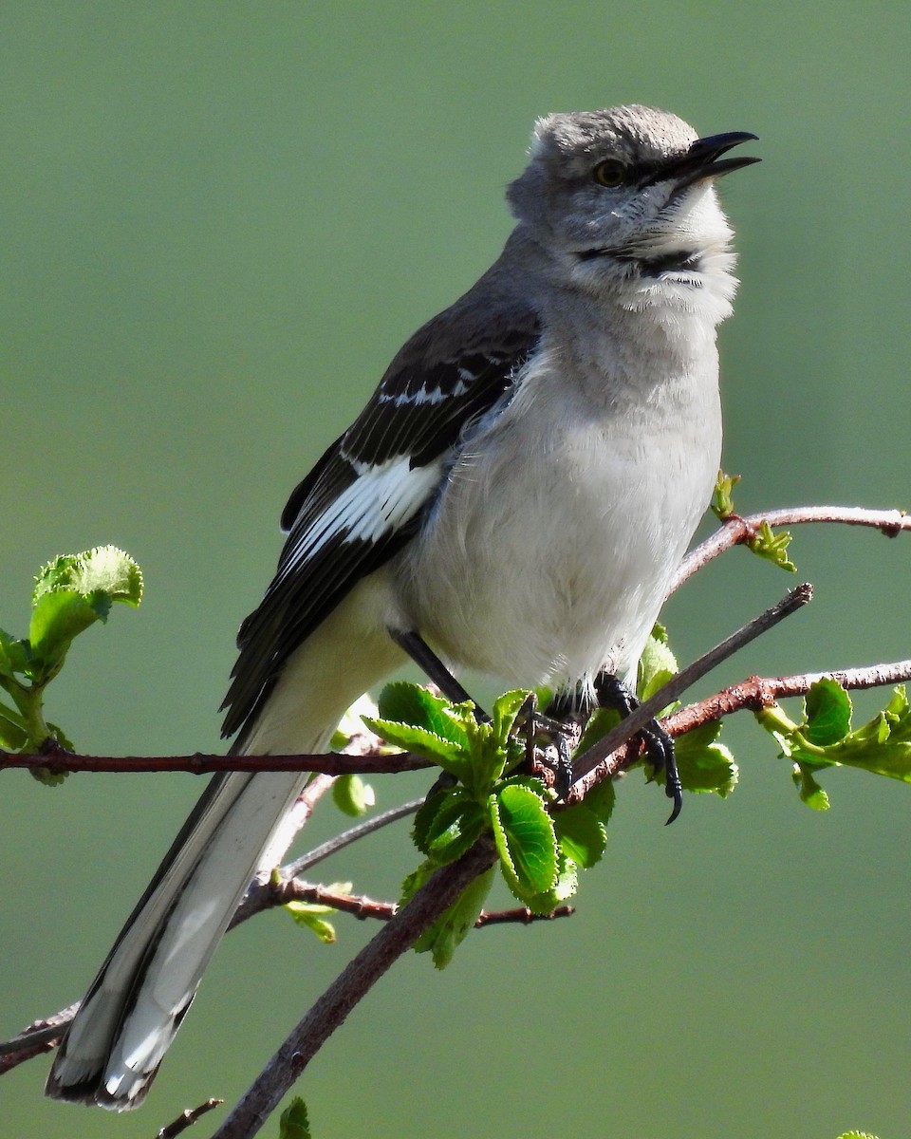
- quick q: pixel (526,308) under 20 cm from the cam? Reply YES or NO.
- NO
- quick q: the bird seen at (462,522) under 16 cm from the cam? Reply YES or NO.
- NO
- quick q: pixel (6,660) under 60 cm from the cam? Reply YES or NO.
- YES
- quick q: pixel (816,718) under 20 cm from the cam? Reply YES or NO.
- NO
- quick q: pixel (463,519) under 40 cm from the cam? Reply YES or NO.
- YES
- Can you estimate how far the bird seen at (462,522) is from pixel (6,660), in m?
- roughly 0.107 m
